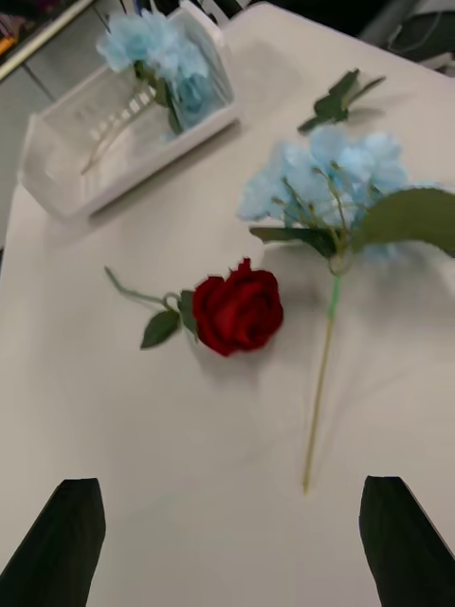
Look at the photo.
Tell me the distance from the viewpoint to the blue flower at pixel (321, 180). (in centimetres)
30.1
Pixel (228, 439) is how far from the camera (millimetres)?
315
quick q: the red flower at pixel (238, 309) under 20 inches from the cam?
yep
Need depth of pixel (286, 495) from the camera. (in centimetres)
27.1
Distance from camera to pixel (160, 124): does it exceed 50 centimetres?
yep
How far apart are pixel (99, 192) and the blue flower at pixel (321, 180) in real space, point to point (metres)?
0.412
